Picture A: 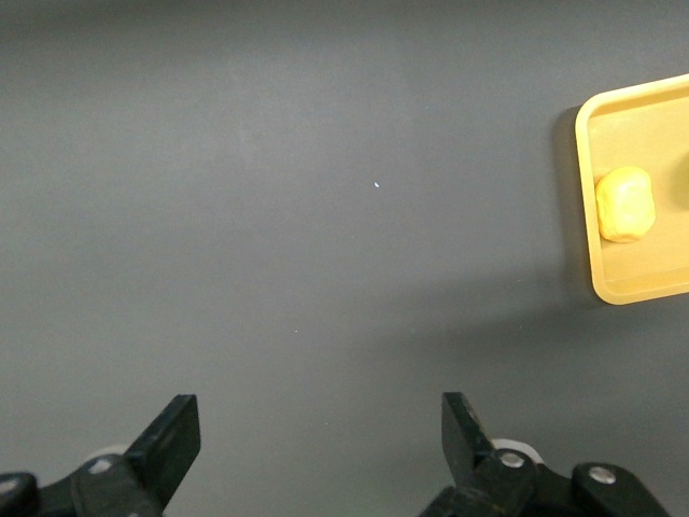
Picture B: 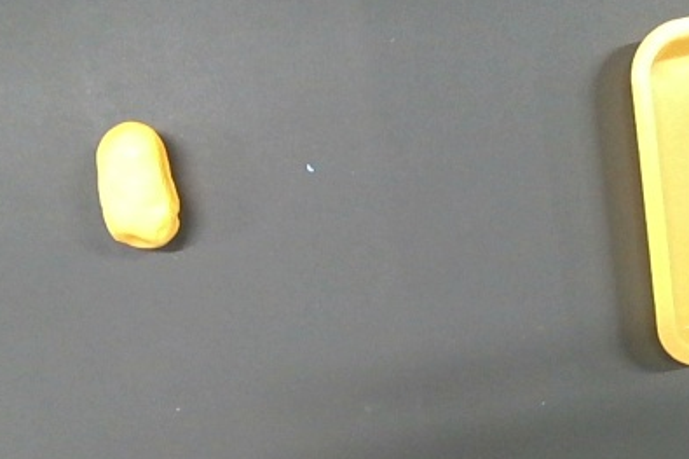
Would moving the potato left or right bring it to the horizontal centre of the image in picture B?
right
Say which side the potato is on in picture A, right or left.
right
